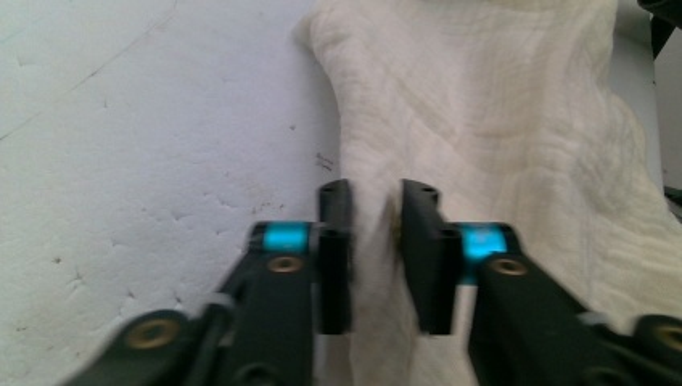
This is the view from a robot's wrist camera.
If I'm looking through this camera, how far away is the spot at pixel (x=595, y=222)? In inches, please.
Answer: 6.1 in
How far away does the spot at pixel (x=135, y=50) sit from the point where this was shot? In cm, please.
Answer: 15.3 cm
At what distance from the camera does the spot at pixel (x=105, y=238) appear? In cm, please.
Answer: 11.5 cm
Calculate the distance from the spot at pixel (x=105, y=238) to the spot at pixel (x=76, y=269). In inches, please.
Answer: 0.5 in
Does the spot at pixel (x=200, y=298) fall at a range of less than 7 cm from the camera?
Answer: no
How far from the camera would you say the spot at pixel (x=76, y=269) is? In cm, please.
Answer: 10.9 cm
